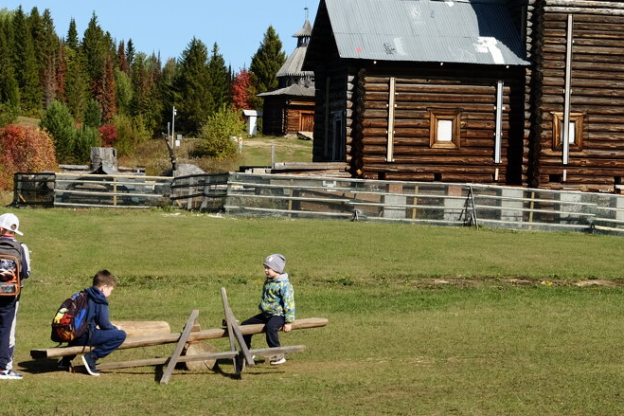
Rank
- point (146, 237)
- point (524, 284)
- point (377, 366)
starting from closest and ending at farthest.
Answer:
point (377, 366)
point (524, 284)
point (146, 237)

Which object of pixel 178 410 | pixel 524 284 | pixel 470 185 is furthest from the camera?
pixel 470 185

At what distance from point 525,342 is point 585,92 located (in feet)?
86.5

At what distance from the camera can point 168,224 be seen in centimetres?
3279

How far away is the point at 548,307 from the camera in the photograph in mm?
21928

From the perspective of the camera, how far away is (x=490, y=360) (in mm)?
15721

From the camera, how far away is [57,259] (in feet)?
89.2

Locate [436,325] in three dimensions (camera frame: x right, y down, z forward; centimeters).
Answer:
(209, 197, 1948)

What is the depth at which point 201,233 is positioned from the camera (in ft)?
102

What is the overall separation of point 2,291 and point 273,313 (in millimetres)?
3665

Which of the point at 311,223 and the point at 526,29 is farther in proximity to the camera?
the point at 526,29

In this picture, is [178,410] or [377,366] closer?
[178,410]

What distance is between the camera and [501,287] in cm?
2515

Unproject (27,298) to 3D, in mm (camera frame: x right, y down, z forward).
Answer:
(-5527, 1768, 22374)

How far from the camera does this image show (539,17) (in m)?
42.1

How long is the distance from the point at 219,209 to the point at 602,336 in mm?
20534

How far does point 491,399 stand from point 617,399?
4.57 ft

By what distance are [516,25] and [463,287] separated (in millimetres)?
21385

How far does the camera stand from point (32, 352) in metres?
13.7

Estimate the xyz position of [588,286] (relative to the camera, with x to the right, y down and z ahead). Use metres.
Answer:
(6.12, 1.74, 25.69)

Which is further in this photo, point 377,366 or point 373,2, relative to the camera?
point 373,2

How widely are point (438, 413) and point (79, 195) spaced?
29392mm

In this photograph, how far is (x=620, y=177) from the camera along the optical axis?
141ft
